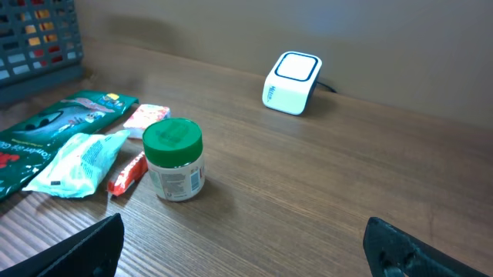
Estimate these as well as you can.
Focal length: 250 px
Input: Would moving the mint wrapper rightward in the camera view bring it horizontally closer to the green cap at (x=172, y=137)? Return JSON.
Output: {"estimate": "yes"}
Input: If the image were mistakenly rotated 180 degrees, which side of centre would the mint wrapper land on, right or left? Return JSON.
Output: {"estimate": "right"}
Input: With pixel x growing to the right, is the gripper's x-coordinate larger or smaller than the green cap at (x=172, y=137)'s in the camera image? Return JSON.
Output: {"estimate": "larger"}
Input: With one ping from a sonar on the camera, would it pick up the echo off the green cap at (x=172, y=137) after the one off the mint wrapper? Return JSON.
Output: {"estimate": "no"}
